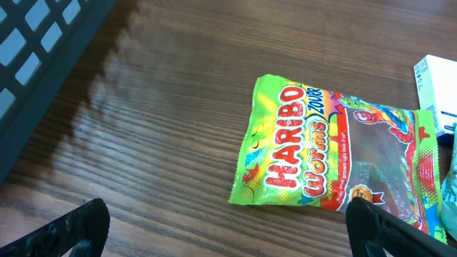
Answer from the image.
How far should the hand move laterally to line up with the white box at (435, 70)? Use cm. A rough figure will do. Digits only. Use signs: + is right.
23
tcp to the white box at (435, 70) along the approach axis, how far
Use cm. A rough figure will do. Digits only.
19
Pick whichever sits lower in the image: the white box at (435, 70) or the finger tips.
the finger tips
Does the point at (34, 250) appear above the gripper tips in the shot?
no
